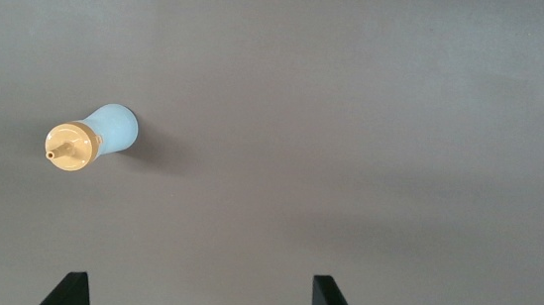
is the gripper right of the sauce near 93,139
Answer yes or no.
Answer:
yes
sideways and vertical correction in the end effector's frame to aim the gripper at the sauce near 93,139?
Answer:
left by 13.6 cm; up by 3.5 cm
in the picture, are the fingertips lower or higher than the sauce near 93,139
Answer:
lower
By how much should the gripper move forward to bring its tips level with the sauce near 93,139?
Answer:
around 26.5 cm
